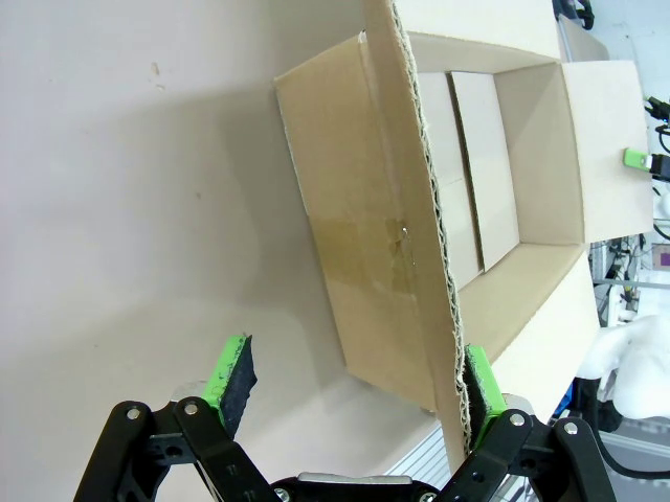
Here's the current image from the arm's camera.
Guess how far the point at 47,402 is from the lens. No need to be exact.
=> The camera is 18 centimeters from the point at 47,402.
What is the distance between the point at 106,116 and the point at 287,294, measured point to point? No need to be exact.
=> Approximately 18 centimeters.
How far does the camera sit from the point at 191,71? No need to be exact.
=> Somewhere near 23 centimeters.
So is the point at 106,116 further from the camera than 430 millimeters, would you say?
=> no
